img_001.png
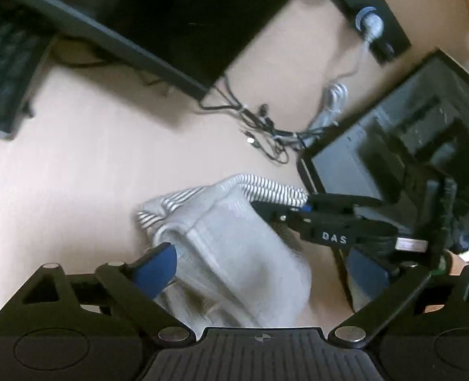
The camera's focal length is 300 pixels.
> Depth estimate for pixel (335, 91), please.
57.7 centimetres.
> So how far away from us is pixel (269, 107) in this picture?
61.4 centimetres.
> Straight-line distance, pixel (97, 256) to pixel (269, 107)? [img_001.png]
48.8 centimetres.
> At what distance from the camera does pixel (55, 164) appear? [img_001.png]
24.2 centimetres.
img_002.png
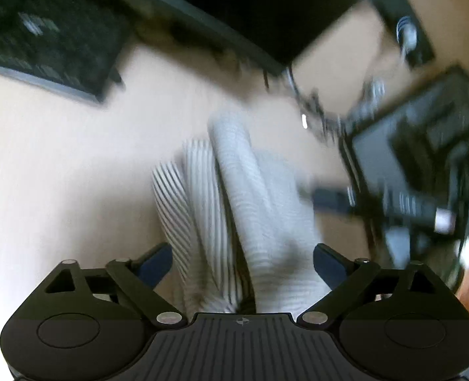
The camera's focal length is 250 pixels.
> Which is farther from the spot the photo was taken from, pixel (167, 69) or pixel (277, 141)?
Pixel (277, 141).
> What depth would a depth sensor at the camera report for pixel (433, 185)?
39.6 centimetres.
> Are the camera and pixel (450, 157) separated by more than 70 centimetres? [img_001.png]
Nope.
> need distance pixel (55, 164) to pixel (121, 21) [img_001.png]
14.6 centimetres.
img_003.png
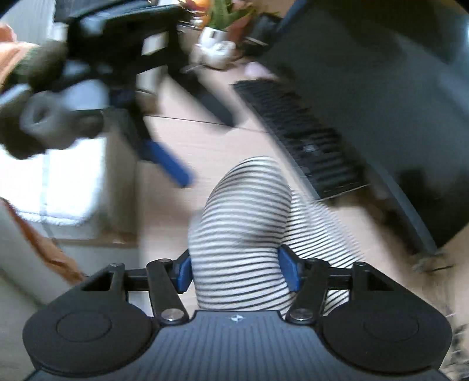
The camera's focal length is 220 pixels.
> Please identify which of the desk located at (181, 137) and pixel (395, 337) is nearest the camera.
Pixel (395, 337).
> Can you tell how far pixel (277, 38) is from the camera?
51.9 centimetres.
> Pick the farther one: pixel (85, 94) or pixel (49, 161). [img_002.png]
Pixel (85, 94).
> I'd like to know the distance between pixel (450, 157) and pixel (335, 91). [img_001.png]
27.5 centimetres.
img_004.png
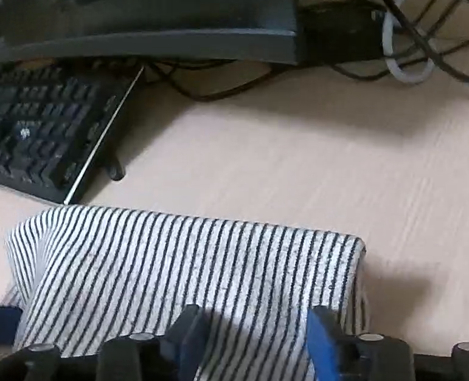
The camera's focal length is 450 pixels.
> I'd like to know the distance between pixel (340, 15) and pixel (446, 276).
25.5 centimetres.
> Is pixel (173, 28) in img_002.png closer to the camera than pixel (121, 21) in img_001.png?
Nope.
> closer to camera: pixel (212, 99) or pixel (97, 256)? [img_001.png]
Pixel (97, 256).
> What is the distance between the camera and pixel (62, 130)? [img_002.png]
17.0 centimetres.
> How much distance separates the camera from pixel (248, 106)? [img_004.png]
37.0 centimetres.
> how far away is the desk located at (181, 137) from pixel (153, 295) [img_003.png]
29.7 centimetres.
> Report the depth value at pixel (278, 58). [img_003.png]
51.8 centimetres.
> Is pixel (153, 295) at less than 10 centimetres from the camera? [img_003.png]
Yep.
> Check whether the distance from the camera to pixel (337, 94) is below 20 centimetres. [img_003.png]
Nope.
